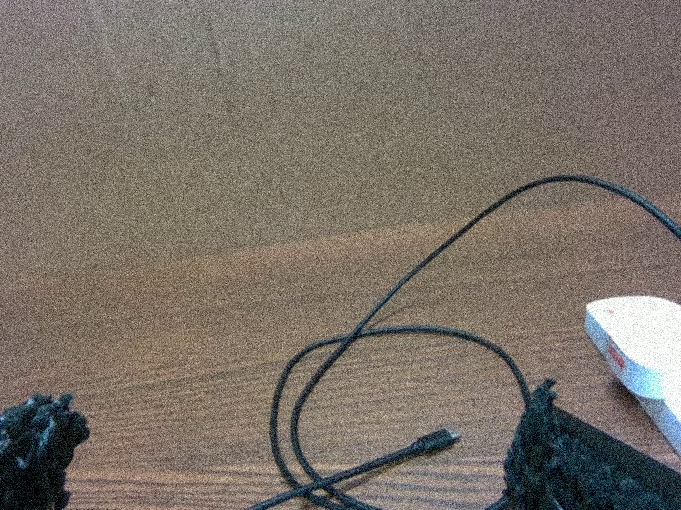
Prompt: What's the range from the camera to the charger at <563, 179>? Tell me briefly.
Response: About 38.2 centimeters.

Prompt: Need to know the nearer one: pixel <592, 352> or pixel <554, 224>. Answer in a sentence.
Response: Pixel <592, 352> is closer.

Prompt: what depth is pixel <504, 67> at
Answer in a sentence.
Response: The depth is 54.1 centimeters.

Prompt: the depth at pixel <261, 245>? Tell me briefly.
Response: Approximately 64.6 centimeters.

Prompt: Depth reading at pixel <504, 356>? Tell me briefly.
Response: Maybe 37.0 centimeters.

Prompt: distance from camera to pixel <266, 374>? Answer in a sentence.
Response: I'd say 39.3 centimeters.

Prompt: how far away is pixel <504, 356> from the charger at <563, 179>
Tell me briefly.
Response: About 14.8 centimeters, straight-line.

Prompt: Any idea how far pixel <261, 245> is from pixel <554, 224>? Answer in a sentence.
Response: It comes to 36.9 centimeters.

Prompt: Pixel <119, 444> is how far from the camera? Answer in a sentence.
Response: I'd estimate 34.5 centimeters.

